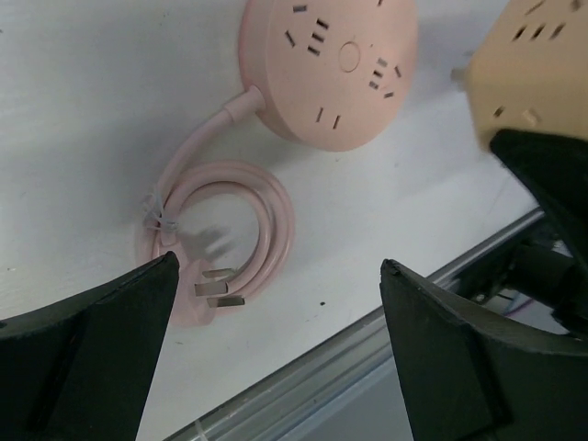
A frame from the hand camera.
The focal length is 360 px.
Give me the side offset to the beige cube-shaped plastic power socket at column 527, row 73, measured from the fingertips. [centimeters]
right: 8.9 centimeters
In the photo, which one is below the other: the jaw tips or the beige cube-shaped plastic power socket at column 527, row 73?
the jaw tips
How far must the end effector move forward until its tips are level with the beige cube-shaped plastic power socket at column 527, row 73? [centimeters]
4.2 centimeters
